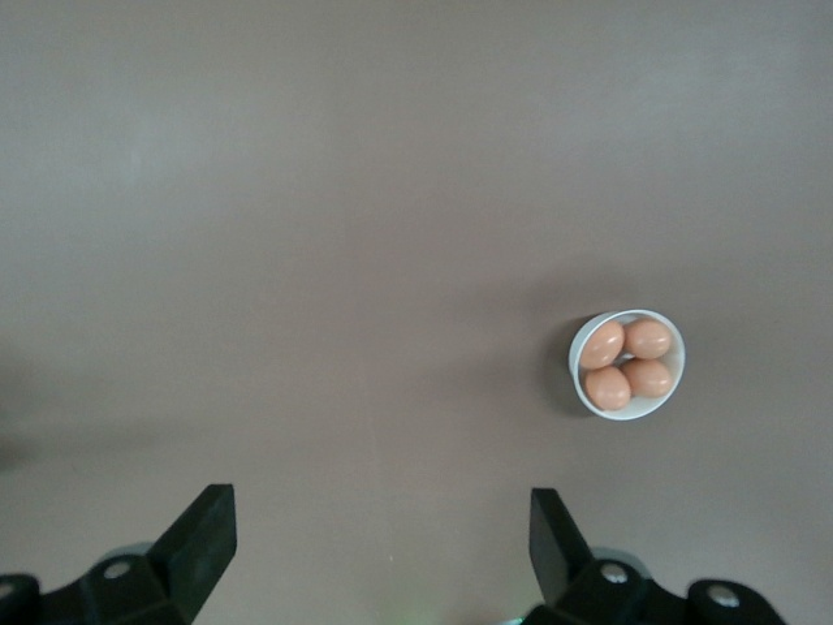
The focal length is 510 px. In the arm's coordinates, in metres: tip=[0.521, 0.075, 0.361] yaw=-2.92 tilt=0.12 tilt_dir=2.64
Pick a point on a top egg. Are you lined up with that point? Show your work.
Top egg: pixel (646, 335)
Spot straight below the gripper: (373, 304)
Gap right in the picture ≈ 0.275 m
Gap up in the picture ≈ -0.032 m
Picture right, in the arm's axes = (cos(yaw), sin(yaw)) = (cos(-2.92), sin(-2.92)) = (-0.976, -0.220)
Picture up, in the arm's axes = (-sin(yaw), cos(yaw)) = (0.220, -0.976)
Move = gap right × picture right + gap up × picture up = 0.275 × (-0.976, -0.220) + (-0.032) × (0.220, -0.976) = (-0.275, -0.029) m
Goal = tip + move = (0.521, 0.075) + (-0.275, -0.029) = (0.246, 0.046) m
Distance to move = √((-0.275)² + (-0.029)²) = 0.277 m
Lined up (within 0.02 m)? 0.277 ≥ 0.02, so no
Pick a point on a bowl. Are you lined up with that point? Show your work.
Bowl: pixel (641, 406)
Spot straight below the gripper: (373, 304)
Gap right in the picture ≈ 0.277 m
Gap up in the picture ≈ -0.111 m
Picture right, in the arm's axes = (cos(yaw), sin(yaw)) = (cos(-2.92), sin(-2.92)) = (-0.976, -0.220)
Picture up, in the arm's axes = (-sin(yaw), cos(yaw)) = (0.220, -0.976)
Move = gap right × picture right + gap up × picture up = 0.277 × (-0.976, -0.220) + (-0.111) × (0.220, -0.976) = (-0.295, 0.047) m
Goal = tip + move = (0.521, 0.075) + (-0.295, 0.047) = (0.226, 0.122) m
Distance to move = √((-0.295)² + 0.047²) = 0.299 m
Lined up (within 0.02 m)? 0.299 ≥ 0.02, so no
